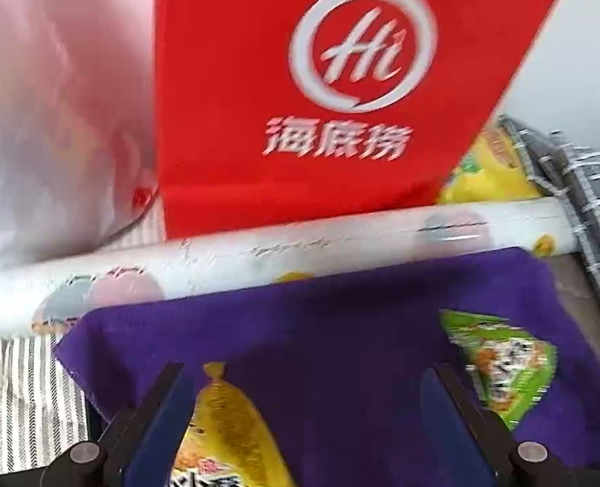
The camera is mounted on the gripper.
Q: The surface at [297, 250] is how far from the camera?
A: It's 24.9 centimeters away.
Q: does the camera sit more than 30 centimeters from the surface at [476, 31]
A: Nope.
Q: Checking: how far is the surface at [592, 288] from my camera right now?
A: The surface at [592, 288] sits about 35.2 centimeters away.
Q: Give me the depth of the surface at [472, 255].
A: Depth: 29.1 centimeters.
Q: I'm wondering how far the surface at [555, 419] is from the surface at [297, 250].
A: I'd say 22.2 centimeters.
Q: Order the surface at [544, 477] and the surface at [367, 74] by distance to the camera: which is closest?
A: The surface at [544, 477], by the look of it.
